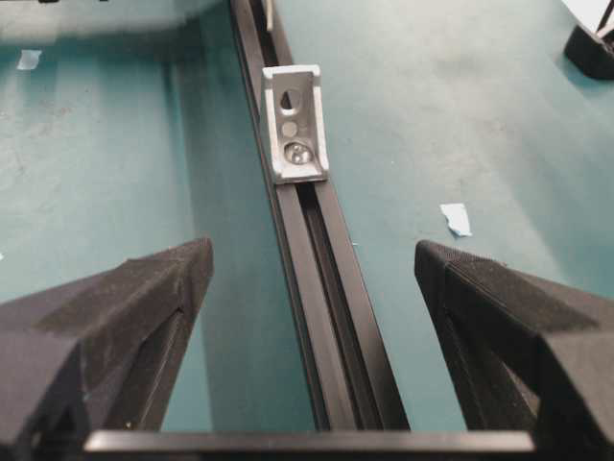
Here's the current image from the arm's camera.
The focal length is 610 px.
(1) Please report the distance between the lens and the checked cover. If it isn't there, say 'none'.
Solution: none
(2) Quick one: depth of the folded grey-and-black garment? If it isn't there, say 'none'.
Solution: none
